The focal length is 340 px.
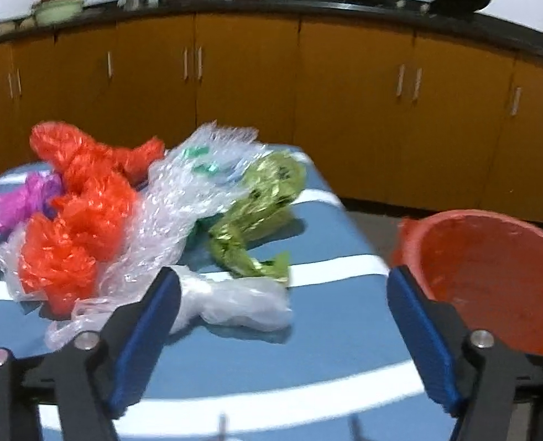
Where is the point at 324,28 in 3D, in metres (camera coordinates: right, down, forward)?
(0.168, -0.619, 0.964)

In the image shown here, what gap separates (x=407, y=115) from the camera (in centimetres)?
105.5

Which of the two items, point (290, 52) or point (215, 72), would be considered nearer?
point (290, 52)

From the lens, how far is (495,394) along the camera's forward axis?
2.07 inches

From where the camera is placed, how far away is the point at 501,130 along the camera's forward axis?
0.98 m

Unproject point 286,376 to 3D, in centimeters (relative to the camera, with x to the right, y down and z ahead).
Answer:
(1.0, 11.4, 22.9)

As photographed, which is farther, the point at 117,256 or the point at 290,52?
the point at 290,52

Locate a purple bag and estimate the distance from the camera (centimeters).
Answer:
(16, 201), 33.5 centimeters

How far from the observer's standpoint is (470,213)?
416mm

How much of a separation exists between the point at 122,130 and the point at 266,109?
67.2 centimetres

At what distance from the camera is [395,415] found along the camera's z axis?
198mm

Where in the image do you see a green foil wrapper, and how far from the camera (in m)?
(254, 213), 0.334 m

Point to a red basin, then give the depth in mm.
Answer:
(502,285), 429 mm

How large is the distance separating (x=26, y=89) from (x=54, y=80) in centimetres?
17.8

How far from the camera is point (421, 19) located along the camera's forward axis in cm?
86.2

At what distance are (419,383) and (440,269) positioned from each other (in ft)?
0.86

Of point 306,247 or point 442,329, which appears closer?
point 442,329

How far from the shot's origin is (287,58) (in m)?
1.05

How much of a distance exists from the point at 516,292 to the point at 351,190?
894 mm

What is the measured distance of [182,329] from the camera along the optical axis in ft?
0.86
